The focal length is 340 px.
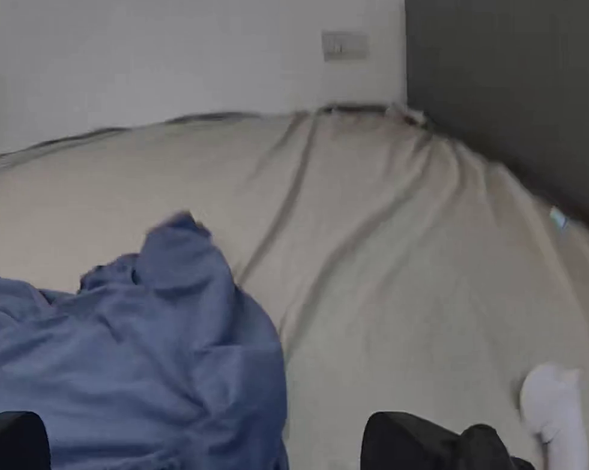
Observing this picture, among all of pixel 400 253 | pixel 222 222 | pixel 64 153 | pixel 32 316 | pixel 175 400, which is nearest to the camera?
pixel 175 400

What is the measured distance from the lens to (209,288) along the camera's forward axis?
0.350 m

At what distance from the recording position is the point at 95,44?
1.015 meters

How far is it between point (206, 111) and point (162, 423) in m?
1.220

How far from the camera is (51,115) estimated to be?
1.105 m

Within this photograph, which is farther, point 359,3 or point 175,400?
point 359,3

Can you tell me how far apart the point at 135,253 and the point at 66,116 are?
112.1 centimetres

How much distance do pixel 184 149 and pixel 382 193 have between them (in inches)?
21.54

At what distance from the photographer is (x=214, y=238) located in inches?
18.90

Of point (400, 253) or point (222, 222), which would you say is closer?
point (400, 253)

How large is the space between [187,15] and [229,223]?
977 mm

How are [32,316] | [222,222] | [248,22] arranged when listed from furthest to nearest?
[248,22] > [222,222] > [32,316]

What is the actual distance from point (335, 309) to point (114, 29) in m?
1.264

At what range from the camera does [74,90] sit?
108.3 cm

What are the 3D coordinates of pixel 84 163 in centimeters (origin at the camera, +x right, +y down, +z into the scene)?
(-58.7, -22.0, 84.0)

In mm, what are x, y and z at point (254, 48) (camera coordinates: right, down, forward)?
(-110, -693, 1155)

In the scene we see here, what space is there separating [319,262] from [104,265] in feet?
0.933

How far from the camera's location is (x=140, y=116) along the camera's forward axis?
3.941ft

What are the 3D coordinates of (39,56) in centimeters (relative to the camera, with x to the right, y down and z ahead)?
(-94.1, -75.6, 97.1)

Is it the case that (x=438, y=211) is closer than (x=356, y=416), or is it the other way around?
(x=356, y=416)

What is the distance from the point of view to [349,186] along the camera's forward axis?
2.121ft

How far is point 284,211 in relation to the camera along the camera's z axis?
0.554 m

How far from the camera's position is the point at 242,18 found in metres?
1.090
